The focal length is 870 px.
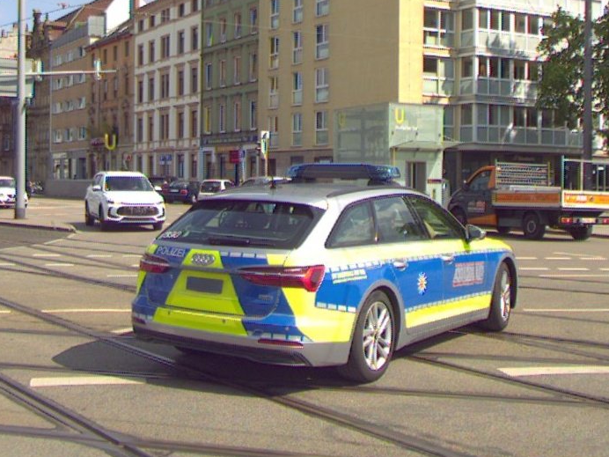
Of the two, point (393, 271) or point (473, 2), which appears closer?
point (393, 271)

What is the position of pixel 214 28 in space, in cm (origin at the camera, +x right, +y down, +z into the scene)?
(-719, -1526, 6785)

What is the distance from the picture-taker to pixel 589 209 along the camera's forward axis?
77.2 ft

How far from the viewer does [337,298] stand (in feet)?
21.9

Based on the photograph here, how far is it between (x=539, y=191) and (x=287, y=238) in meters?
18.4

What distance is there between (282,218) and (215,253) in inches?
20.3

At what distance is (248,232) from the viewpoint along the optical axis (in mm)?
5916

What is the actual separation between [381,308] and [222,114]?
201 feet

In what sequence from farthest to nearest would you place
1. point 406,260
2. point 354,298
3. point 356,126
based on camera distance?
point 356,126, point 406,260, point 354,298

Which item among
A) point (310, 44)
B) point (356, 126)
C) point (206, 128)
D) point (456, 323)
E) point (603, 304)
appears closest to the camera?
point (456, 323)

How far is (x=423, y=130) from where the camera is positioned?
34507 millimetres

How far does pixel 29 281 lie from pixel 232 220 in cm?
641

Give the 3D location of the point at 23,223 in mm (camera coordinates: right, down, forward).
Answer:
(-8224, -135, 24691)

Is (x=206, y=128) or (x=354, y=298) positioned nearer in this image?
(x=354, y=298)

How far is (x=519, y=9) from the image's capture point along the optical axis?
2107 inches

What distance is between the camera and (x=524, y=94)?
177 feet

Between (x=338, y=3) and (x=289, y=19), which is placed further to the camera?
(x=289, y=19)

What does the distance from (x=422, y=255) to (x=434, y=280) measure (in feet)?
1.22

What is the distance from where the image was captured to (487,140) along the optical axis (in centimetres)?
5241

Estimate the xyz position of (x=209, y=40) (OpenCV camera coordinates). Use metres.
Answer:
(-7.72, -14.55, 68.52)

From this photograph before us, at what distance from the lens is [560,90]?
44.9 metres

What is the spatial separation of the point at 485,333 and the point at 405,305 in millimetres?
1590

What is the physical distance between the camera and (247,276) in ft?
18.8
